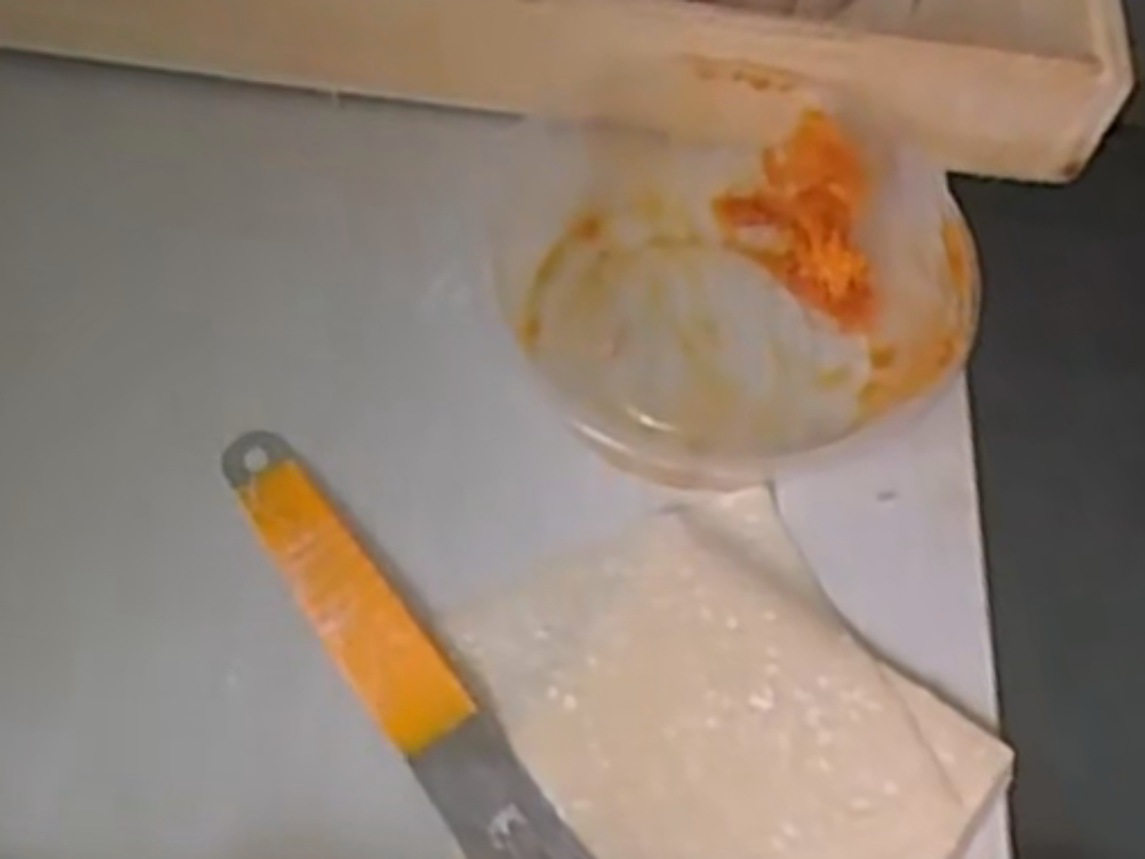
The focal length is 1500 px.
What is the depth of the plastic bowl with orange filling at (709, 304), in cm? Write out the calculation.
Opposite edges: (497, 298), (980, 298)
Actual size ≈ 11.6 cm
Apparent size = 980 − 497 = 483 px
Distance from the camera = focal length × actual size / apparent size = 1500 × 11.6 / 483 = 36.0 cm
